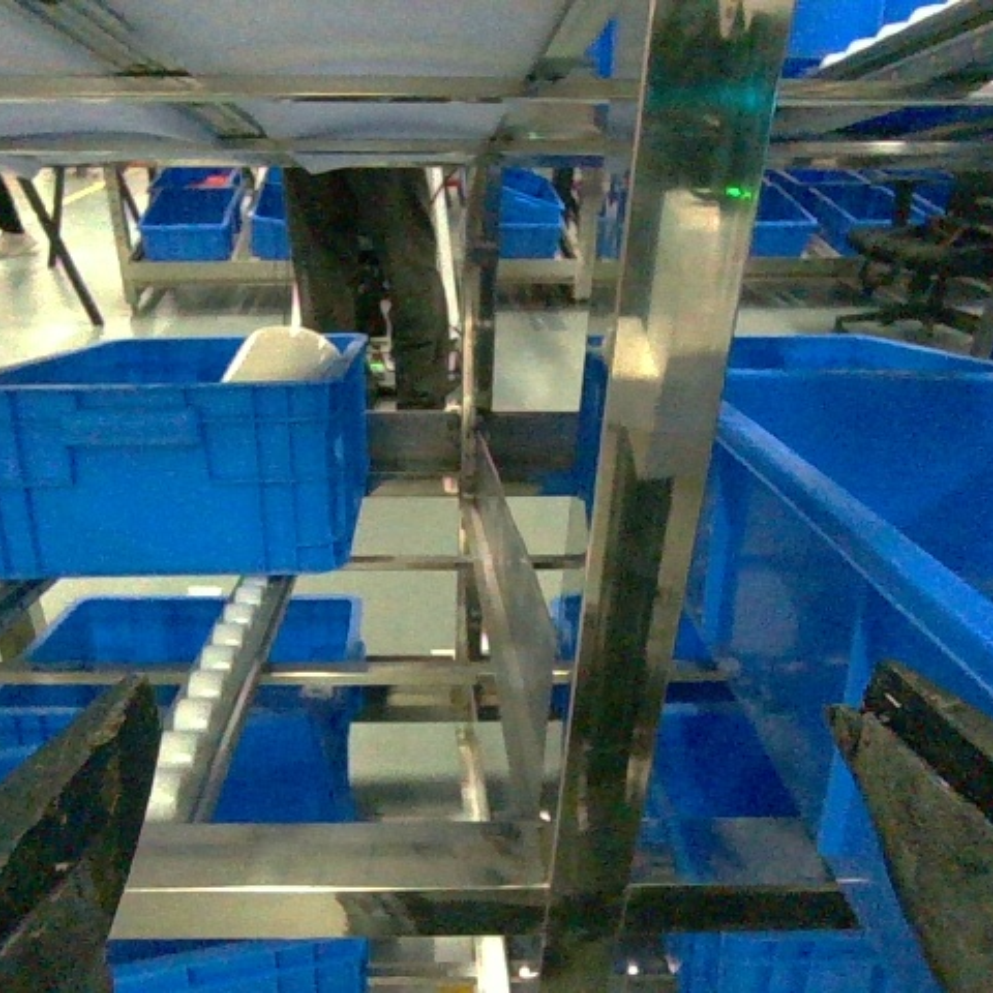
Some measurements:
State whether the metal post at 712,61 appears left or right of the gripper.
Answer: right
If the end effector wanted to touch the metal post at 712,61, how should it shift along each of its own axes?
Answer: 64 millimeters to the right, then 62 millimeters up, then 177 millimeters forward
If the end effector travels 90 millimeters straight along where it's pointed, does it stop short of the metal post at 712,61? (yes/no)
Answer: yes
